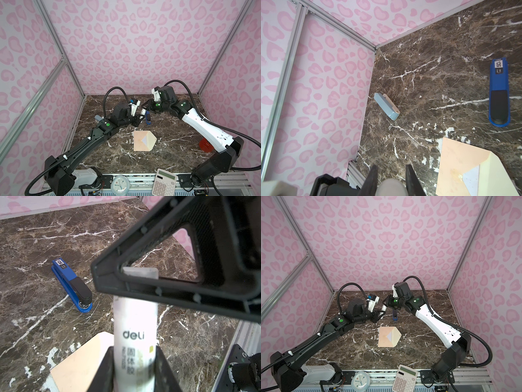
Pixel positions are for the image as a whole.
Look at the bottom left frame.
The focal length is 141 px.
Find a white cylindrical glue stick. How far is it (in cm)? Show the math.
Location: (134, 322)
Edges: (113, 347), (155, 349)
Span in pixels = √((155 - 113)² + (349 - 347)²) = 42 px
Actual span ≈ 2.2 cm
Depth = focal length × actual span / span in pixels = 141 × 2.2 / 42 = 7.4 cm
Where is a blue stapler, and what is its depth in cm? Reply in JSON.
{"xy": [72, 284], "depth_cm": 33.0}
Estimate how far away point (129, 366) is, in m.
0.07
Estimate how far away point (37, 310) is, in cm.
32.5
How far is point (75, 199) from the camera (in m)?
0.55
